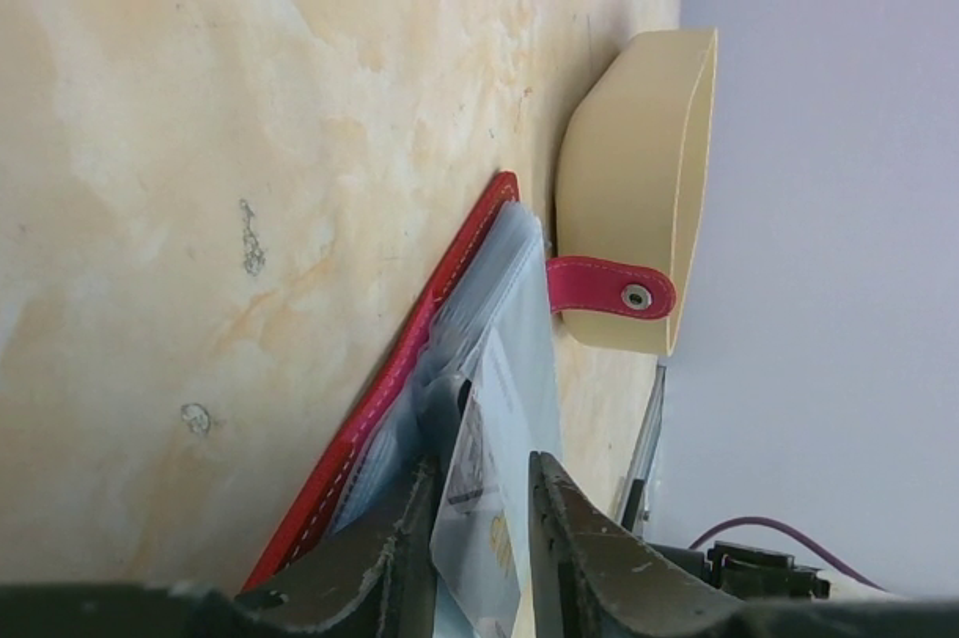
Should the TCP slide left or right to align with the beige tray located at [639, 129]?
right
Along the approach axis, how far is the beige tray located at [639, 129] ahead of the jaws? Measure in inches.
5.0
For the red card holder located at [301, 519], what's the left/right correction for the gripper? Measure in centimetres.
left: 2.9
